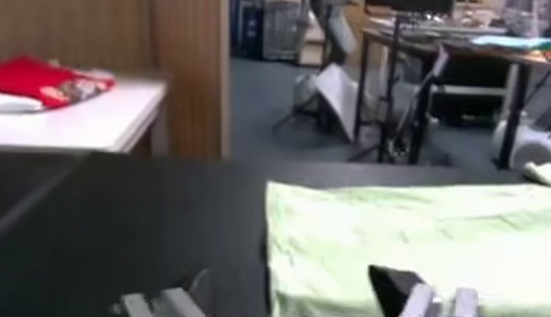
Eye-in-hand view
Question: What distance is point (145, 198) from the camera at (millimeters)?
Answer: 457 millimeters

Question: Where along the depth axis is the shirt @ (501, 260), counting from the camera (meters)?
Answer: 0.374 meters

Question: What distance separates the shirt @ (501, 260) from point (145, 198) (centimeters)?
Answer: 32.3 centimeters

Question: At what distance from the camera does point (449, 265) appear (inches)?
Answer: 14.4 inches

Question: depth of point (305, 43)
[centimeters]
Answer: 596.5 centimeters

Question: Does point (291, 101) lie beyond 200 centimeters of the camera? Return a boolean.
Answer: true

